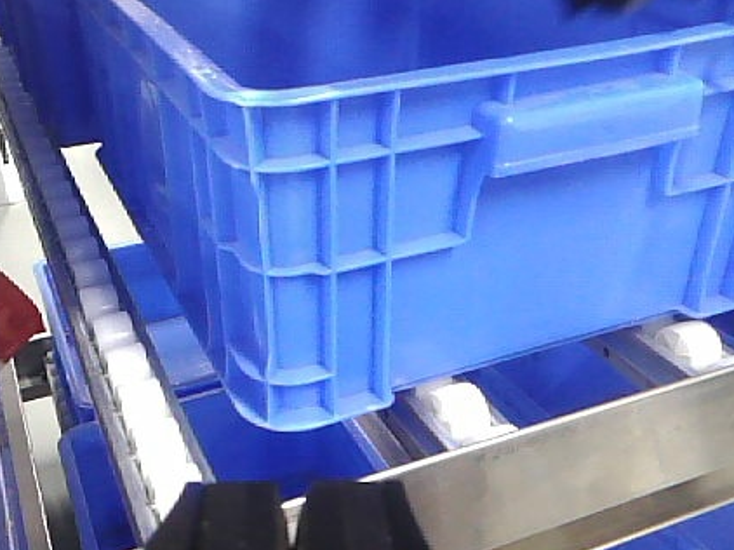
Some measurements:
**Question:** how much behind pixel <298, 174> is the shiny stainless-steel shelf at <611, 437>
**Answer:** Approx. 73mm.

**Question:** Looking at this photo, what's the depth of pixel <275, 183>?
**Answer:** Approx. 334mm.

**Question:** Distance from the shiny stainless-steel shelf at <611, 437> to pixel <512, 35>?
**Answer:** Approx. 358mm.

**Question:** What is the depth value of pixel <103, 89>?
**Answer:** Approx. 577mm.

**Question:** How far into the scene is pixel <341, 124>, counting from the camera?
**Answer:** Approx. 330mm.

